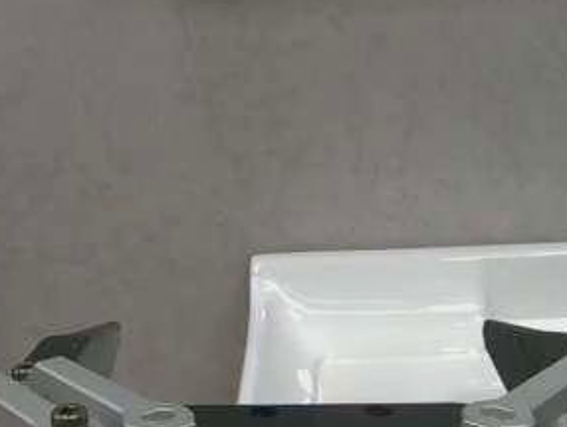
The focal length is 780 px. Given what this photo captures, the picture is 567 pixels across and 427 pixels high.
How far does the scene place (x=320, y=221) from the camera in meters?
0.742

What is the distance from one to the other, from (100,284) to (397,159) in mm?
312

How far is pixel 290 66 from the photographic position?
69.3 cm

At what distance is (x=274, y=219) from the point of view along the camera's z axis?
74.1 centimetres

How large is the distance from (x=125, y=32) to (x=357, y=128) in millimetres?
227

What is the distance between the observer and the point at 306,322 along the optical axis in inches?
27.98

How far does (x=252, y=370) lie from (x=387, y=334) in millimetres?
153

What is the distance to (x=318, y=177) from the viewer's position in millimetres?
727

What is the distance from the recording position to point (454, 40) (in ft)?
2.247

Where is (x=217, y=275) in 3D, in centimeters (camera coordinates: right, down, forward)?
(-6.5, 5.8, 76.1)

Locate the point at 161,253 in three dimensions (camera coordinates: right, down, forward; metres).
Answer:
(-0.118, 0.037, 0.754)

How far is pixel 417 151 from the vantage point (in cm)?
71.9

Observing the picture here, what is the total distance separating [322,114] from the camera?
2.321 ft

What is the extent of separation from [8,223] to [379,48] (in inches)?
15.28

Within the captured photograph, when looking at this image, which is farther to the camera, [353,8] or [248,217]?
[248,217]

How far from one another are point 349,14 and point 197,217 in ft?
0.773

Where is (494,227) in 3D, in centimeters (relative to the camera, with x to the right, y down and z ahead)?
(19.8, 1.2, 74.2)

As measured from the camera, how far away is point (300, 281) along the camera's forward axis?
0.726m

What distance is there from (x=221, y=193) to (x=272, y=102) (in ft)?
0.328

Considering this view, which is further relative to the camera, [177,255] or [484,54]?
[177,255]

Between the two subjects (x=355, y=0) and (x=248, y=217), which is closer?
(x=355, y=0)
